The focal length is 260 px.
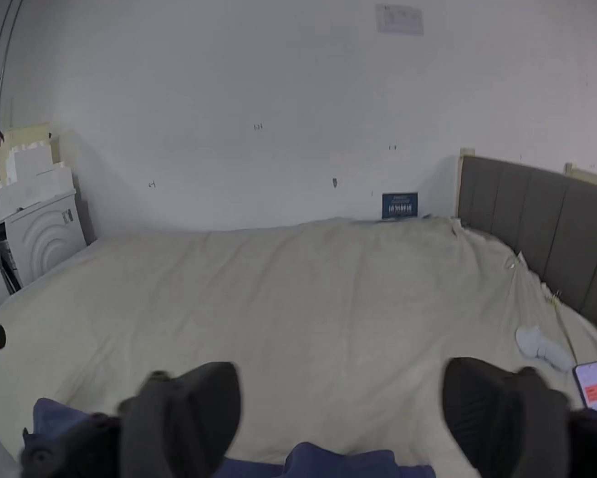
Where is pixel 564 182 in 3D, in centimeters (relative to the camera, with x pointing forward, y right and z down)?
(38.0, 62.7, -14.6)

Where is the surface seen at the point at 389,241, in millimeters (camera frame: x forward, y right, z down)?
(869, 319, 9)

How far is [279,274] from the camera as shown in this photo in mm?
739

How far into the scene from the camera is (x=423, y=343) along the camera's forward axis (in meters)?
0.41

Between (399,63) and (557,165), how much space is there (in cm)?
111.1

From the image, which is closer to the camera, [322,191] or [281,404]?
[281,404]

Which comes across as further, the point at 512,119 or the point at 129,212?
the point at 129,212

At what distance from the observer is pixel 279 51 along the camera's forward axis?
3.243ft

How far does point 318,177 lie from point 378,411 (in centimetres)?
101.8

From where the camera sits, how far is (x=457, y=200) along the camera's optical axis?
1.04m

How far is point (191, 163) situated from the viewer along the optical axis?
48.17 inches

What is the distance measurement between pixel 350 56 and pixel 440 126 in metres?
0.53

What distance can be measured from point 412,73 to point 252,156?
83.9 cm

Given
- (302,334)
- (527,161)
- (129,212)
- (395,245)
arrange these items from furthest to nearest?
(129,212) → (527,161) → (395,245) → (302,334)

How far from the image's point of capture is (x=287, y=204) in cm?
123.4

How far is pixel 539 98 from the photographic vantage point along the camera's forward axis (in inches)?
32.54

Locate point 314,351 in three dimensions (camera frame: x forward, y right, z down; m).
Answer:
(0.454, 0.025, 0.208)

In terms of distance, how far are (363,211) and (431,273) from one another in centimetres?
62.4

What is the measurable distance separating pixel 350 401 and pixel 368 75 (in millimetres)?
1193

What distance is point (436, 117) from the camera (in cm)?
99.8

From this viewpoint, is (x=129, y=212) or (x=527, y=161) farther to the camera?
(x=129, y=212)

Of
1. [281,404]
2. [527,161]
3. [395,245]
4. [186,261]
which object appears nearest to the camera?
[281,404]

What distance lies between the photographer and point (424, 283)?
588mm
